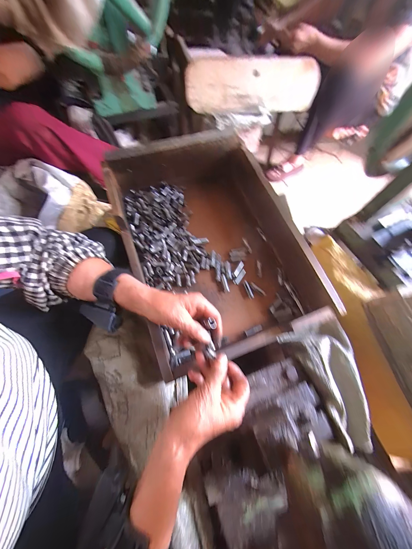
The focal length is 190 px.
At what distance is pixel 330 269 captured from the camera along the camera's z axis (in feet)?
1.627

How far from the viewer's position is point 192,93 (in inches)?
27.85

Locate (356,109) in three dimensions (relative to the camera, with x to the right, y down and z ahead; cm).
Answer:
(73.4, -80.2, 94.3)

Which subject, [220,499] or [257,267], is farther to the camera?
[257,267]

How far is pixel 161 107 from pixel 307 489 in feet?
3.394

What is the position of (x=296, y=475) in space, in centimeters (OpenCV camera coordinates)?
(7.2, 16.0, 15.4)

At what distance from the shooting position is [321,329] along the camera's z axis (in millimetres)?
400

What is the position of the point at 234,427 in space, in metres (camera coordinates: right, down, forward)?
(0.035, 0.193, 0.244)

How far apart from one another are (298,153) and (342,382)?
1091 mm

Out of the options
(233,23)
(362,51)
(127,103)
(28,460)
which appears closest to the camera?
(28,460)

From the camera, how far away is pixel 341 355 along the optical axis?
348 mm

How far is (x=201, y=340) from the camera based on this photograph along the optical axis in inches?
11.18

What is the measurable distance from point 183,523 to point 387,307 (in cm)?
50.1

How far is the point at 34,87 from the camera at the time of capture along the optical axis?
2.087 ft

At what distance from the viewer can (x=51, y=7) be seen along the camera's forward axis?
1.655 feet

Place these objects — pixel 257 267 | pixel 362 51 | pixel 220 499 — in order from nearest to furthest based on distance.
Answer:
1. pixel 220 499
2. pixel 257 267
3. pixel 362 51

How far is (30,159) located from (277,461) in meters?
1.028

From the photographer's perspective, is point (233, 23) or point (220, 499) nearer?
point (220, 499)

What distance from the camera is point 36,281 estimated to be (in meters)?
0.286

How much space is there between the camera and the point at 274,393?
1.050ft

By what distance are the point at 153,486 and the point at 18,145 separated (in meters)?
0.956

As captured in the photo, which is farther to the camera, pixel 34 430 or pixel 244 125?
pixel 244 125

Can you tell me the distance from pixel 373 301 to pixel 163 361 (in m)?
0.450
